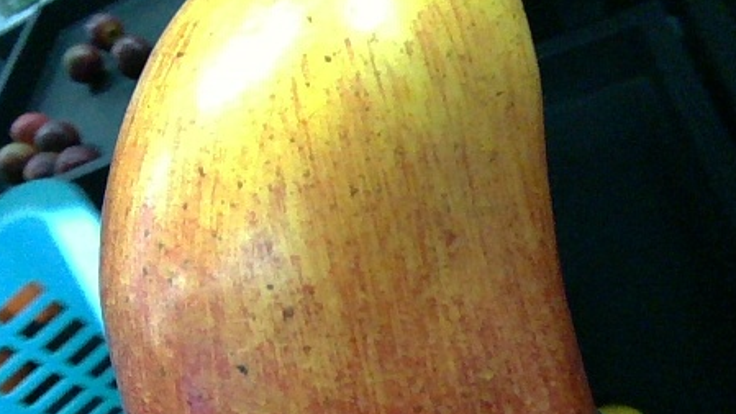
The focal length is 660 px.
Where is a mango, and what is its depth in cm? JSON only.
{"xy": [351, 295], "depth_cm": 6.2}
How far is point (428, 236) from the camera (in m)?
0.06
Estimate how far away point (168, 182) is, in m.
0.07
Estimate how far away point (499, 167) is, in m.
0.07
